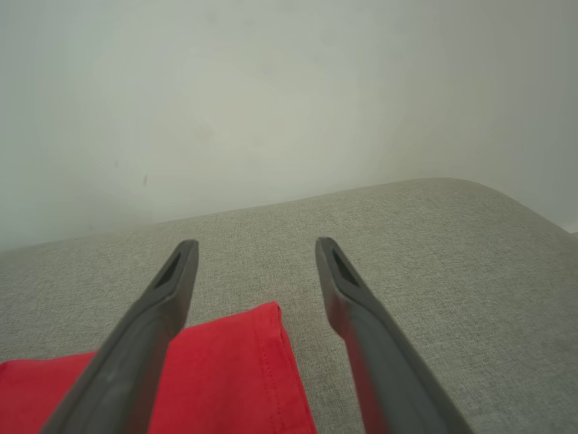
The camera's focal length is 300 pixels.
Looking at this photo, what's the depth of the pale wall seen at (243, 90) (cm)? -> Depth: 39.6 cm.
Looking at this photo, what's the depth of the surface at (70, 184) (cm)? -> Depth: 41.7 cm.
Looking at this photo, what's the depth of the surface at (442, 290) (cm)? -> Depth: 21.4 cm.
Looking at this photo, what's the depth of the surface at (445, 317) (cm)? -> Depth: 19.5 cm.
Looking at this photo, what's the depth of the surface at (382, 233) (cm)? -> Depth: 27.6 cm.
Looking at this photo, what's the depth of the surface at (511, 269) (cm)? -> Depth: 23.2 cm.
